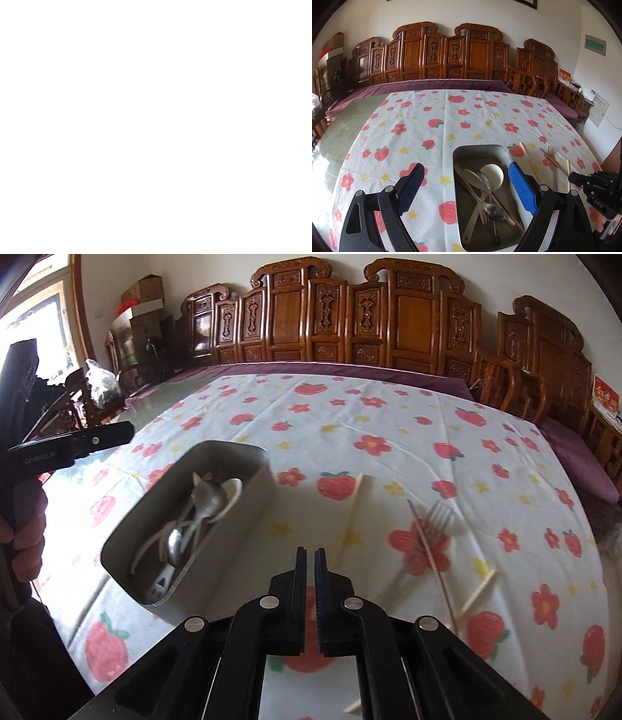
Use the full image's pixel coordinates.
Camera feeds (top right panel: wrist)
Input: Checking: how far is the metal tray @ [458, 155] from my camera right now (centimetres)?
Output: 25.1 centimetres.
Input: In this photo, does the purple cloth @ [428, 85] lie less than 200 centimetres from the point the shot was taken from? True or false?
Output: True.
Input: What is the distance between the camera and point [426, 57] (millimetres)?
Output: 1002 millimetres.
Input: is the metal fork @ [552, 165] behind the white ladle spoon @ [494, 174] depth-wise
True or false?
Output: True.
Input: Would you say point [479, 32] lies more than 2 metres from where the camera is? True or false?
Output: False.
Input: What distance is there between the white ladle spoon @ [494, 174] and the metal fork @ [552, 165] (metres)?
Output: 0.210 metres.
